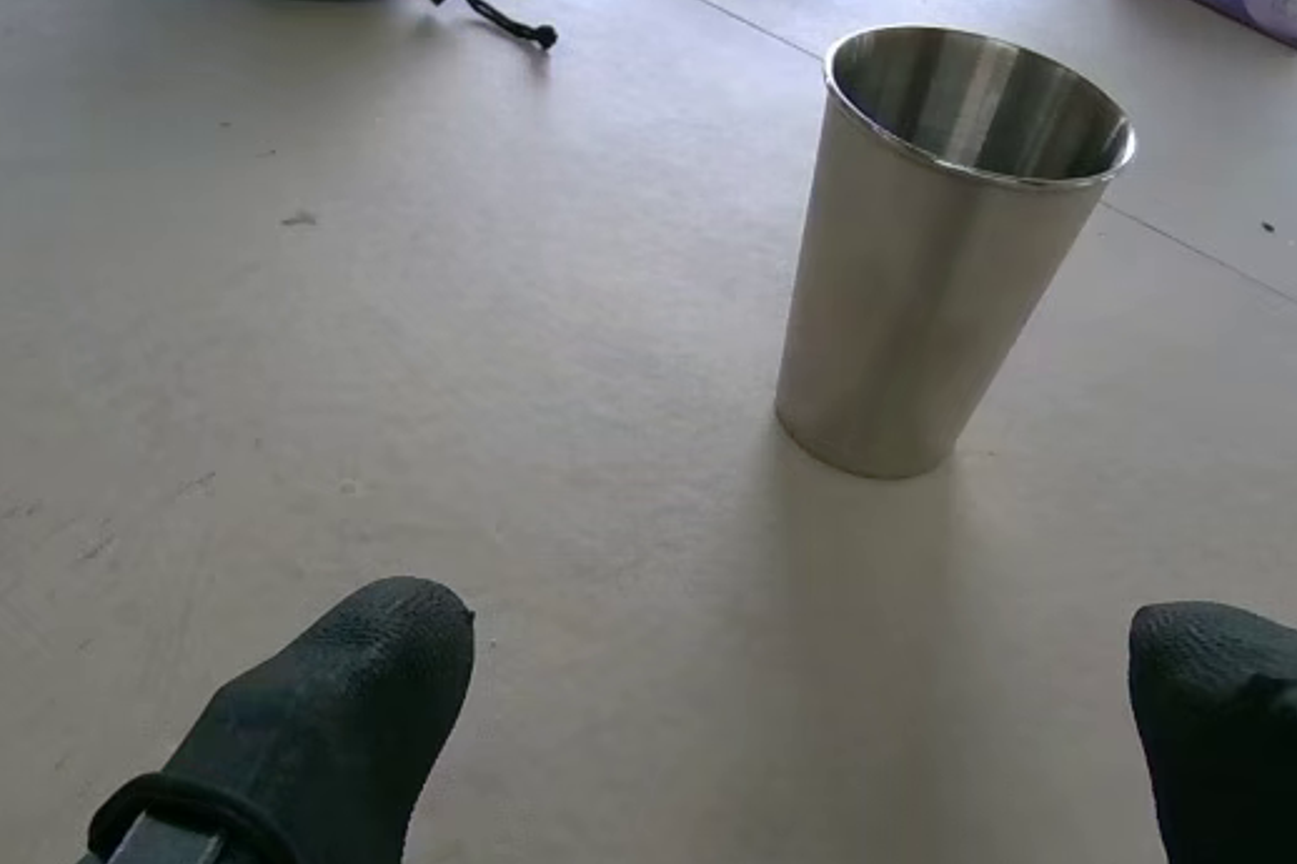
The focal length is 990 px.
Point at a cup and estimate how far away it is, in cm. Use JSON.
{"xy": [952, 249], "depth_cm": 18.4}
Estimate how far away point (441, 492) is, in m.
0.202
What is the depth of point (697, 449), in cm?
22.3
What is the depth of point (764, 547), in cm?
20.7
